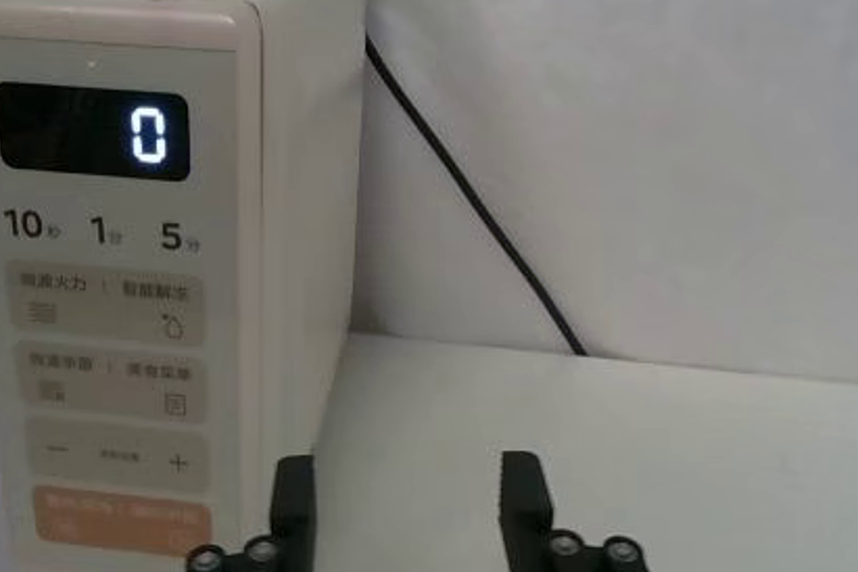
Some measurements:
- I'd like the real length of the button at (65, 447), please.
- 5.7 centimetres
